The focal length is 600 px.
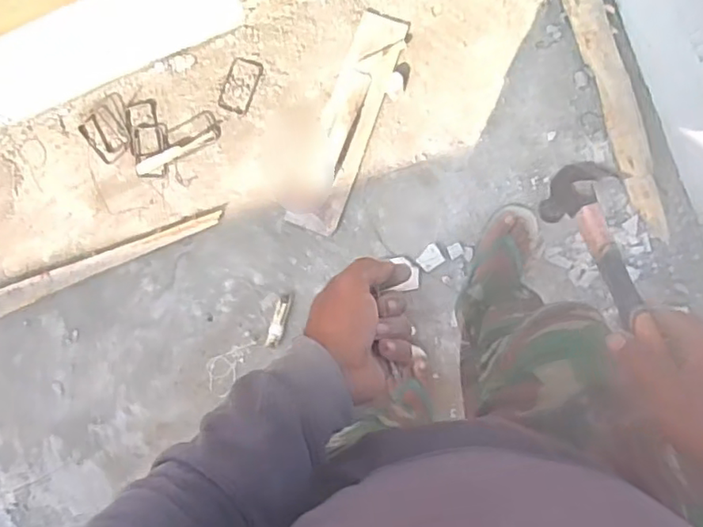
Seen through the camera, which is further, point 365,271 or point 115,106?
point 115,106

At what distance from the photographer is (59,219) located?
1.419m

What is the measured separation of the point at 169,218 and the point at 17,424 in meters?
0.634

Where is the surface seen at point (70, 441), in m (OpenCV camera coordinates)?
(-0.682, 0.433, 1.413)

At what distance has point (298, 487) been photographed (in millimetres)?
423

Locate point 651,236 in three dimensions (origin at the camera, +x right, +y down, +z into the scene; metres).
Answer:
(0.626, -0.057, 1.311)

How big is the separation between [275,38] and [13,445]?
3.829 ft

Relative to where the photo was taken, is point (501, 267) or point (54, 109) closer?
point (501, 267)

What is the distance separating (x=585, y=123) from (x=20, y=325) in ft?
4.514

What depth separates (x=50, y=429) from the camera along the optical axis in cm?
142.2

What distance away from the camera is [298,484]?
1.390 ft

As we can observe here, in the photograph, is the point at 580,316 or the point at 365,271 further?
the point at 580,316

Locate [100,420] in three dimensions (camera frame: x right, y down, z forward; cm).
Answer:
(-60.2, 37.7, 140.4)

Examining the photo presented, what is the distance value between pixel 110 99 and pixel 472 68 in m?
0.841

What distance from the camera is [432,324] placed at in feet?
4.452

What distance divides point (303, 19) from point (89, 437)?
1104 millimetres

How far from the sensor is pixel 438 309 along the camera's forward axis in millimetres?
1357

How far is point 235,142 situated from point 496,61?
1.988 ft

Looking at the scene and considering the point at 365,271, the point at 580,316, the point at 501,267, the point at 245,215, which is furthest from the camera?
the point at 245,215

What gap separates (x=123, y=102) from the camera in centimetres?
139.5

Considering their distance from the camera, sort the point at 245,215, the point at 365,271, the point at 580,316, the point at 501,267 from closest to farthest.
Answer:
the point at 365,271 → the point at 580,316 → the point at 501,267 → the point at 245,215

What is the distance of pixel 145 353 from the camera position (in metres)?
1.391

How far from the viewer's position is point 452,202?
135.7 cm
